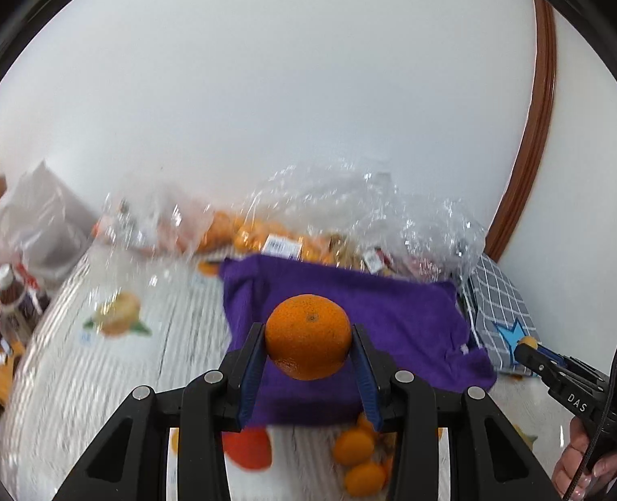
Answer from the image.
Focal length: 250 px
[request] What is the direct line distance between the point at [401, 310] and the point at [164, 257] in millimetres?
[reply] approximately 353mm
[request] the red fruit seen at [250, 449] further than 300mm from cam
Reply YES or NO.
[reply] NO
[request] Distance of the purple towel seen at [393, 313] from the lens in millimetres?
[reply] approximately 346mm
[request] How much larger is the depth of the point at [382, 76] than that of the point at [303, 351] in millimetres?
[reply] approximately 286mm
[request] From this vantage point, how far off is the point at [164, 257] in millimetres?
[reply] approximately 286mm
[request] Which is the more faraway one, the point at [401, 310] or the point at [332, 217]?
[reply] the point at [332, 217]
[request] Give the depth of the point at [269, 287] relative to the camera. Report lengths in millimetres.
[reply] approximately 323mm
